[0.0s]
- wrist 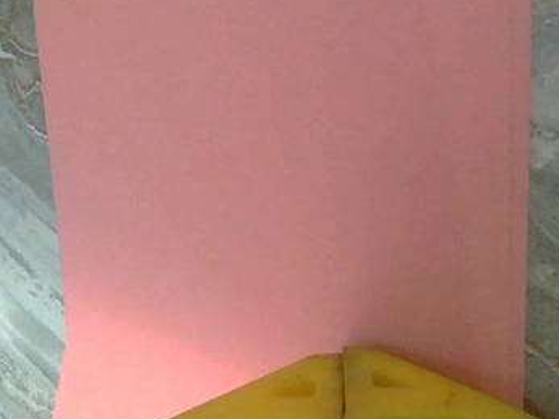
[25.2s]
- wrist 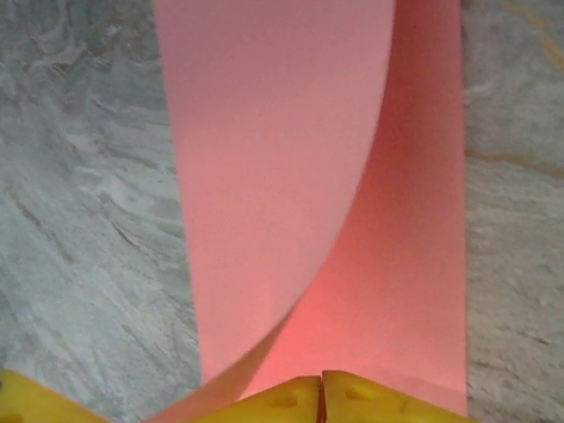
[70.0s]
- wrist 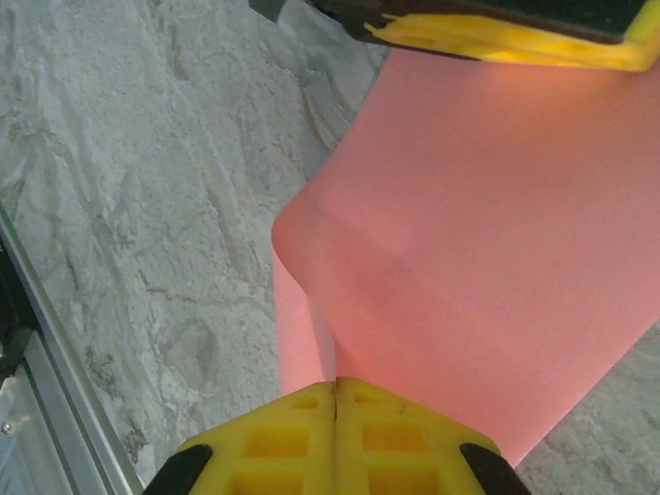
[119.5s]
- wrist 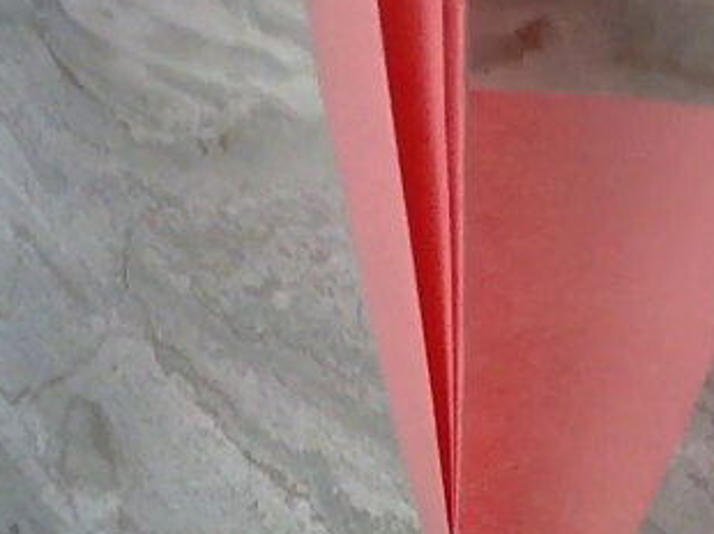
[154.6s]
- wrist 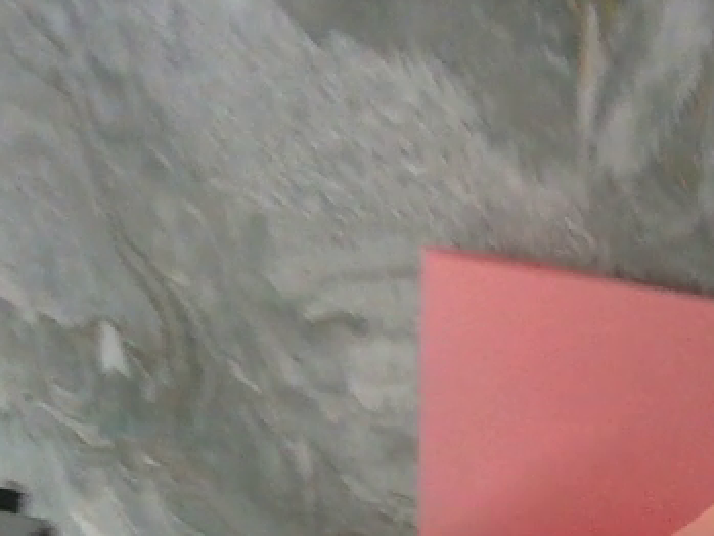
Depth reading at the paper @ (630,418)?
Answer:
Approximately 11.0 centimetres.
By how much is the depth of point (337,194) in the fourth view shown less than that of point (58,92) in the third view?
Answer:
8.4 centimetres.
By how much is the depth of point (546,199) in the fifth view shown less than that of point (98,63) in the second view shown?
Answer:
7.0 centimetres.
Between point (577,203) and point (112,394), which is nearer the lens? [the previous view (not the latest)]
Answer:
Point (577,203).
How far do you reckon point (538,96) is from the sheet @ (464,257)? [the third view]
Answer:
Approximately 4.5 centimetres.
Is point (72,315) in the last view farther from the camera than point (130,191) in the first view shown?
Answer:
Yes.
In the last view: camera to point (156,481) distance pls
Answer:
Approximately 24.4 centimetres.
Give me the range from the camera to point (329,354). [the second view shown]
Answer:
Approximately 12.5 centimetres.
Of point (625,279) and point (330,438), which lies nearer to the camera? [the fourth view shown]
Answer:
Point (625,279).
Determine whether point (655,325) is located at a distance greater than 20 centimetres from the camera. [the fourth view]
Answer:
No.
